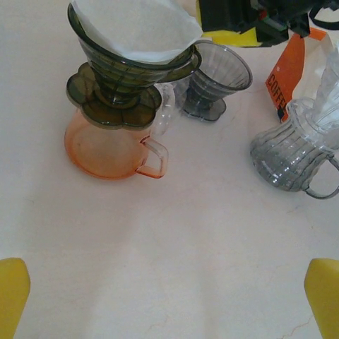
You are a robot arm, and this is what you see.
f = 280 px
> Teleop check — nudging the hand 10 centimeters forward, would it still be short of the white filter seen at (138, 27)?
Yes
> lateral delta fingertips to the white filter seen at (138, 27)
23 millimeters to the left
